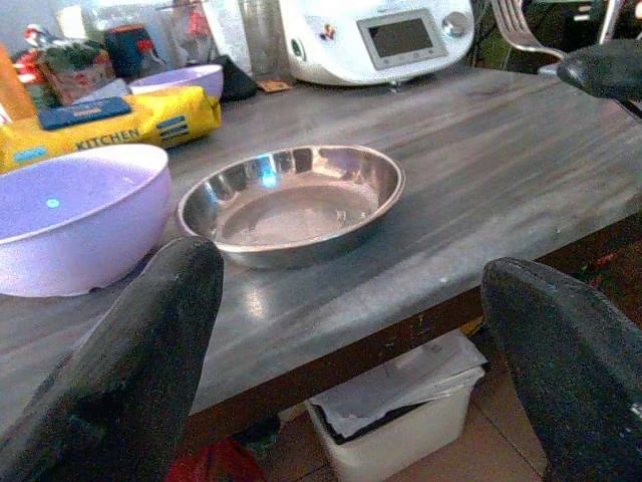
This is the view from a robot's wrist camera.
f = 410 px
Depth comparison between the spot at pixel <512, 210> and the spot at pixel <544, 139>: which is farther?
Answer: I think the spot at pixel <544, 139>.
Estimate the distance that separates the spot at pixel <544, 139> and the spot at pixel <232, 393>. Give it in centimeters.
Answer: I get 34.4 cm.
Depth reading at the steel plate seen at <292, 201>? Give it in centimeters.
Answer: I'd estimate 31.3 cm.
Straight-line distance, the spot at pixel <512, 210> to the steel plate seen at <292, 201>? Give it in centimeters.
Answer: About 15.7 cm apart.
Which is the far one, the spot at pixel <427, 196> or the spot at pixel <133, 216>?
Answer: Looks like the spot at pixel <427, 196>.
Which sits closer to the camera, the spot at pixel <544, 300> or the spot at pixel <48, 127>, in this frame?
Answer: The spot at pixel <544, 300> is nearer the lens.
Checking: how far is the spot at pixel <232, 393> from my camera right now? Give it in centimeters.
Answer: It's 19.5 cm away.
